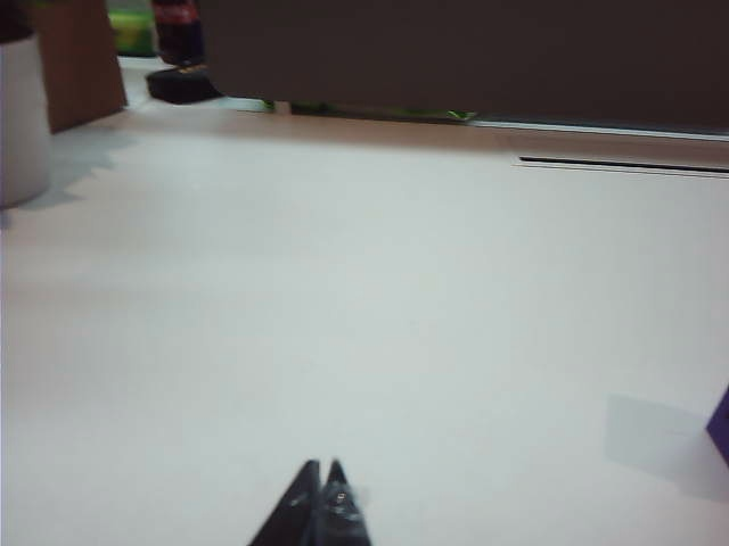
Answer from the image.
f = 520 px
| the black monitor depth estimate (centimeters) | 70 |
